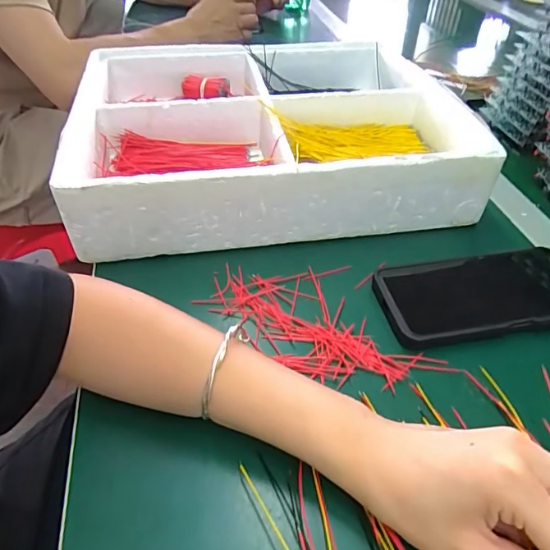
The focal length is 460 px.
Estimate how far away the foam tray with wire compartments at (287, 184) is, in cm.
50.6
